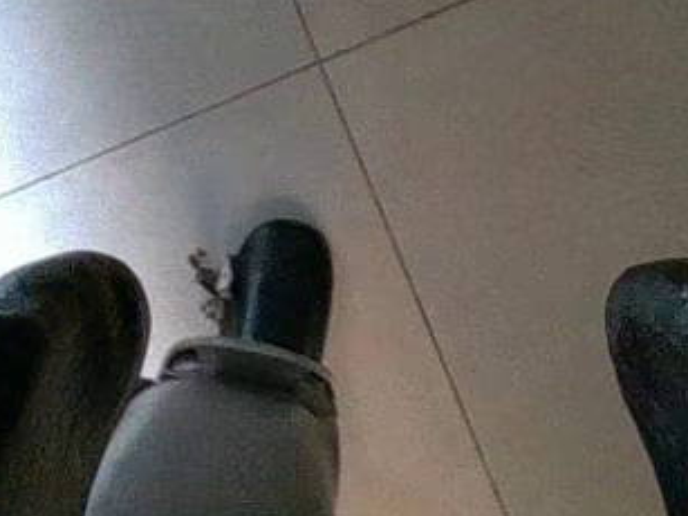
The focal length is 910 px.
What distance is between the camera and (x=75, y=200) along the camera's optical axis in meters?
0.615

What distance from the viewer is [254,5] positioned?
59.2cm

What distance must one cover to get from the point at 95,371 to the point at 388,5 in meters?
0.539

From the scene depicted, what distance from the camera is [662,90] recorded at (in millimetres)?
609

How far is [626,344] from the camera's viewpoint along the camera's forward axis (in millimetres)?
100

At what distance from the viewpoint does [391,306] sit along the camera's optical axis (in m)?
0.630

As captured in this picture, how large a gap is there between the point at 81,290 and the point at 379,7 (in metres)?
0.536

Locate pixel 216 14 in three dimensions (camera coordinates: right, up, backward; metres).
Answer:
(-0.086, 0.164, -0.593)

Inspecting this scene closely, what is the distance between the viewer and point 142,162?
61.1 centimetres

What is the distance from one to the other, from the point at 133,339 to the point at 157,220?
1.724 ft

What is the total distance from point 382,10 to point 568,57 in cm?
12.8

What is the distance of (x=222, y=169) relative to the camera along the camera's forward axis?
613 mm

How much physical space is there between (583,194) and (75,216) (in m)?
0.349

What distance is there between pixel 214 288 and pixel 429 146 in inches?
6.96

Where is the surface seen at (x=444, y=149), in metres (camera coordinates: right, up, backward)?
(0.067, 0.075, -0.611)

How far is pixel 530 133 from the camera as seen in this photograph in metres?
0.610

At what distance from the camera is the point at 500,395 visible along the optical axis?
64.1cm

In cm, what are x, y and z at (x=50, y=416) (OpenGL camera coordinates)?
(-2.4, -1.3, -7.2)
